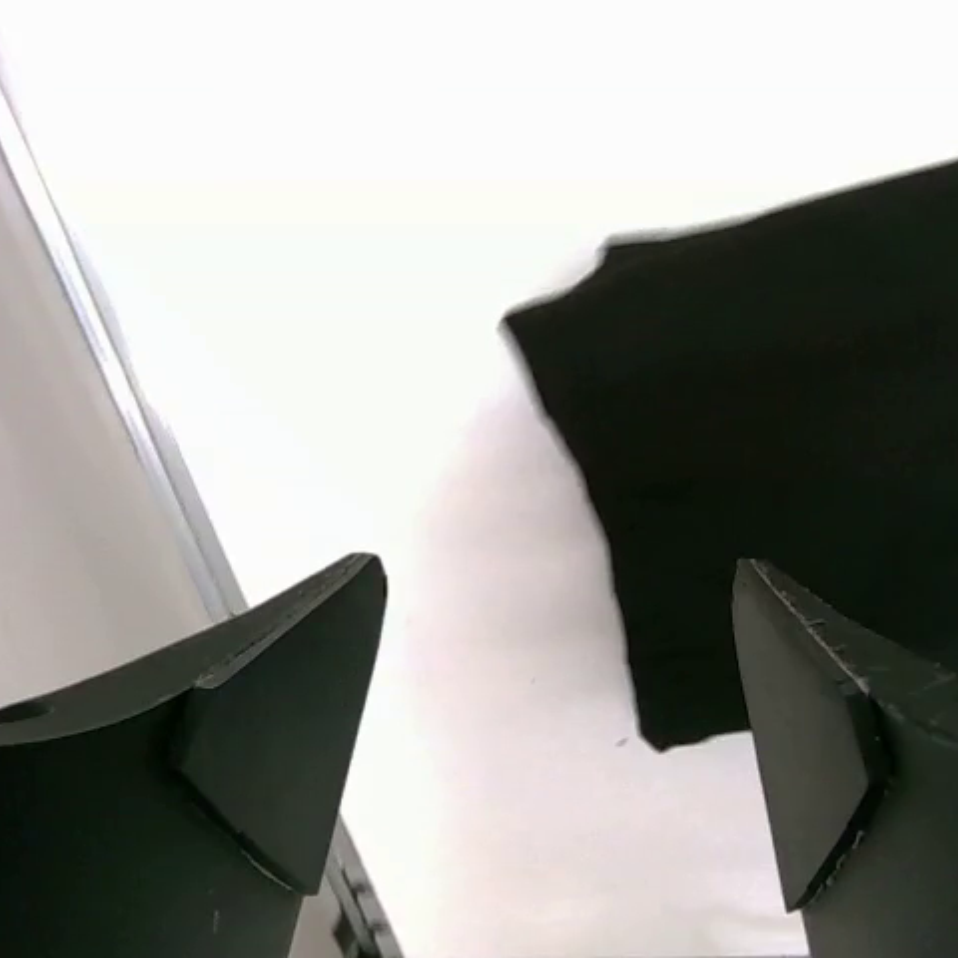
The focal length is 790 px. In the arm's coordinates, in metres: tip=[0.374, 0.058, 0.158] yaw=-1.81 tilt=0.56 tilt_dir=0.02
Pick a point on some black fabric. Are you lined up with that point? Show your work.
Black fabric: at (937, 390)
Spot straight below the gripper: (632, 403)
Offset right in the image ≈ 0.101 m
Offset up in the image ≈ 0.009 m
Image right, in the arm's axes = (cos(yaw), sin(yaw)) = (cos(-1.81), sin(-1.81)) = (-0.237, -0.972)
Image up, in the arm's axes = (-sin(yaw), cos(yaw)) = (0.972, -0.237)
Move = offset right × image right + offset up × image up = 0.101 × (-0.237, -0.972) + 0.009 × (0.972, -0.237) = (-0.015, -0.100) m
Goal = tip + move = (0.374, 0.058) + (-0.015, -0.100) = (0.359, -0.042) m
Distance to move = √((-0.015)² + (-0.100)²) = 0.101 m
Lined up (within 0.02 m)? 0.101 ≥ 0.02, so no
